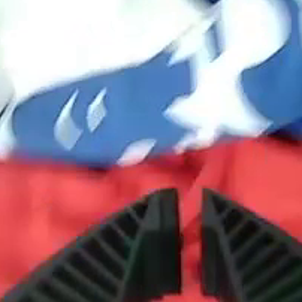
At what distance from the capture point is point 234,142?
0.812ft

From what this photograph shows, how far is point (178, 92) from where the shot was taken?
23.7cm

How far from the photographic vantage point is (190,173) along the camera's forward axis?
10.13 inches

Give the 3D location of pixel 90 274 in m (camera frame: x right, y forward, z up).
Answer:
(-0.009, 0.111, -0.020)

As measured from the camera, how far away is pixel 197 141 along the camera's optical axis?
23.7 cm

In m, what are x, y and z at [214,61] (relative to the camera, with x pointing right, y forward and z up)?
(0.022, 0.233, 0.031)

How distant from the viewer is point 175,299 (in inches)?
10.27

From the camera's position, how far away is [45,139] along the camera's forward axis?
25.4cm

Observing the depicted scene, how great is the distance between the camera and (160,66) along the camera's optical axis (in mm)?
243

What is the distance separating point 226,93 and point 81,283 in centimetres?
13.4

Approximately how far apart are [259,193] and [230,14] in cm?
6.5

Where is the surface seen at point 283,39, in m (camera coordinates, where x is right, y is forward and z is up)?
(0.046, 0.228, 0.038)

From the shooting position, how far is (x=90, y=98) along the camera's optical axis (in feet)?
0.830

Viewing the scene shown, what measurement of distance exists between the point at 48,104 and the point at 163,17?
5.8 centimetres

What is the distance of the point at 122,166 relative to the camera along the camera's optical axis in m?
0.252
